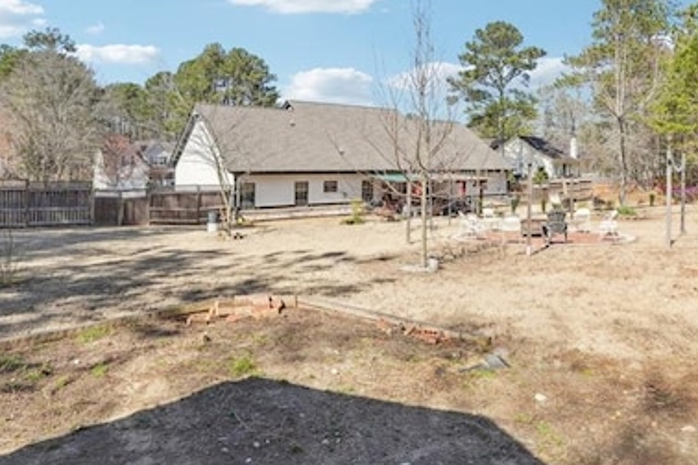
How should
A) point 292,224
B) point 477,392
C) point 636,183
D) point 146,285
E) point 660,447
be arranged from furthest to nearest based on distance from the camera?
point 636,183 → point 292,224 → point 146,285 → point 477,392 → point 660,447

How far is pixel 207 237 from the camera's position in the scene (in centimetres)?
2292

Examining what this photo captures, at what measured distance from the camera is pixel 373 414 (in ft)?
19.6

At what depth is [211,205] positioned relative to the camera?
94.0ft

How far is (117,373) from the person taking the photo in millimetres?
7253

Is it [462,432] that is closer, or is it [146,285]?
[462,432]

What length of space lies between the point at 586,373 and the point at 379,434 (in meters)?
2.98

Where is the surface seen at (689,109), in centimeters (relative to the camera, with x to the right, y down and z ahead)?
(1861, -669, 2941)

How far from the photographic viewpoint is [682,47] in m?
31.1

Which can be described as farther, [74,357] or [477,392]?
[74,357]

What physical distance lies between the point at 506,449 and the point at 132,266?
1275cm

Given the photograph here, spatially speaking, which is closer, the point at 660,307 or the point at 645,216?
the point at 660,307

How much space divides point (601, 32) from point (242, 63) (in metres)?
39.1

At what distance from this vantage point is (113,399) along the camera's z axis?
21.4ft

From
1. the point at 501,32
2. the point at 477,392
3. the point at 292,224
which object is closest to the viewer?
the point at 477,392

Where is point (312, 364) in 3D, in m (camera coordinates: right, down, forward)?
(-0.43, 1.62, 7.40)

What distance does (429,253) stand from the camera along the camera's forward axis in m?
16.7

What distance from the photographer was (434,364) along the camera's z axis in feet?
24.1

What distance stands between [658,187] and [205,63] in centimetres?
4665

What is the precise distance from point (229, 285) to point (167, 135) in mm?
48242

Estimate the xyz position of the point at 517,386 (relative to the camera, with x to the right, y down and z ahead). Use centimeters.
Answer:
(195, 174, 664)

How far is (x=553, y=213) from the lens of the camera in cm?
1897

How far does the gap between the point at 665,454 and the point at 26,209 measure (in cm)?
2705
